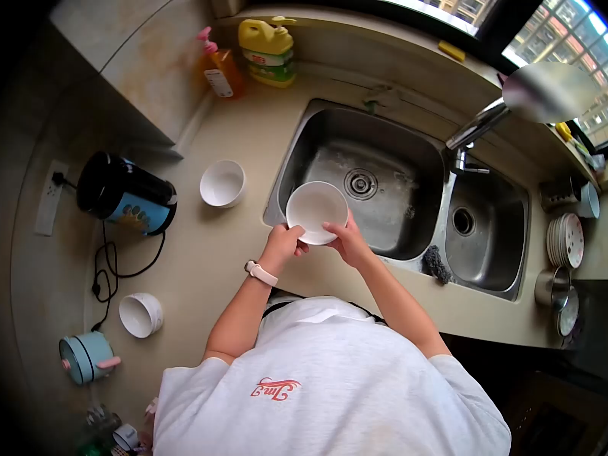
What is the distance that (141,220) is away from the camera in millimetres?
450

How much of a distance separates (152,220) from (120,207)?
0.382 ft

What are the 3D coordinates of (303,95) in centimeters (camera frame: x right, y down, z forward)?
(-0.9, -38.1, 59.2)

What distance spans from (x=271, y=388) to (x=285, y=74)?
668mm

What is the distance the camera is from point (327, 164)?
751 mm

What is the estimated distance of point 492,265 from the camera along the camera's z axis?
66.0 centimetres

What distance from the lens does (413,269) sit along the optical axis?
20.59 inches

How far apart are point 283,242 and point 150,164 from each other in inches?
23.96

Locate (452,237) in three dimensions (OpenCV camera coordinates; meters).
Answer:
(0.529, 0.025, 0.712)

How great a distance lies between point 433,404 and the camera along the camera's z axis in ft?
0.53

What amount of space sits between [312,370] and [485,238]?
83.6cm

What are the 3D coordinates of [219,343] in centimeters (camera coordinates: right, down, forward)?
(-13.7, 17.8, 31.8)

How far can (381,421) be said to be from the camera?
0.15m

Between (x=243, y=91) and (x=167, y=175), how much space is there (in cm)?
34.5

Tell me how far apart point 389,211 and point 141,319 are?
0.79 m

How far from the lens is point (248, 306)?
0.35 metres

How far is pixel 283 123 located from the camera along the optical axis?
58.7cm

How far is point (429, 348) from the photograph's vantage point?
0.31 meters
